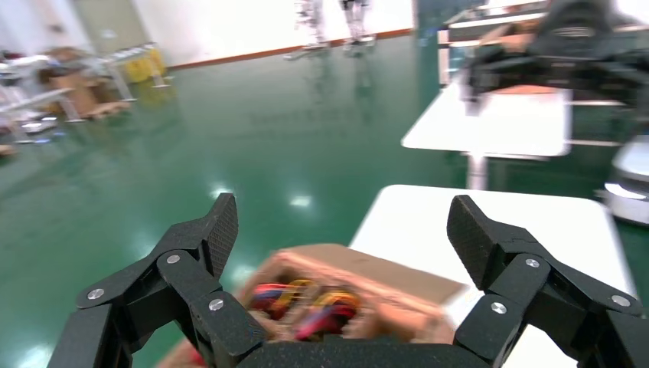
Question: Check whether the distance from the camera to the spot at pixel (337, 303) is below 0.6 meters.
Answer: yes

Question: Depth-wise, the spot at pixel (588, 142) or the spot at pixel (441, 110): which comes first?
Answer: the spot at pixel (441, 110)

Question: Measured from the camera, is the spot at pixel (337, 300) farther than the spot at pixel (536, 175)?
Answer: no

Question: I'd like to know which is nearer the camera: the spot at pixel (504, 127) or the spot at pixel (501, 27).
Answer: the spot at pixel (504, 127)

